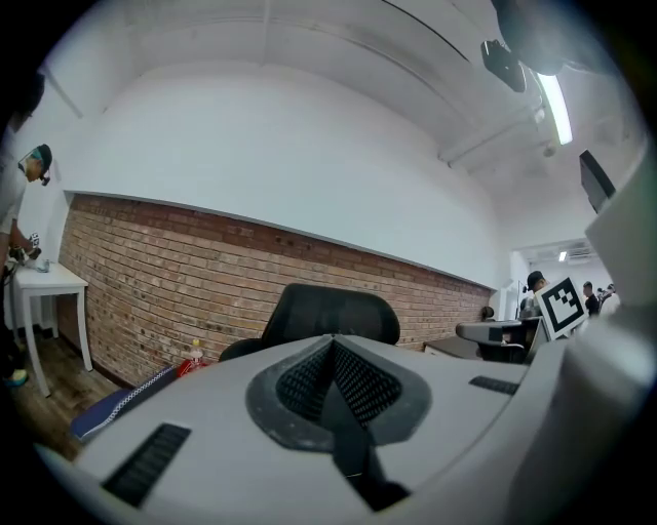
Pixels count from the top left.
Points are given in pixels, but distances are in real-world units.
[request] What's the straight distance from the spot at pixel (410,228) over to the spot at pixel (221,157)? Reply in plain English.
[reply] Just about 132.5 centimeters.
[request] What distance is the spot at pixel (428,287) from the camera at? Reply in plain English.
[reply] 126.7 centimeters.
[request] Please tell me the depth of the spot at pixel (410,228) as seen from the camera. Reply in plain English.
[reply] Roughly 106.7 centimeters from the viewpoint.
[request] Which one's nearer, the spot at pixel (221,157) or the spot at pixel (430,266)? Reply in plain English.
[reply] The spot at pixel (221,157) is closest.
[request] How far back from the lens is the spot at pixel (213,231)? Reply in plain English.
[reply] Somewhere near 76.5 centimeters.
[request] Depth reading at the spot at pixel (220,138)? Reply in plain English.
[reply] 67.1 centimeters, roughly.
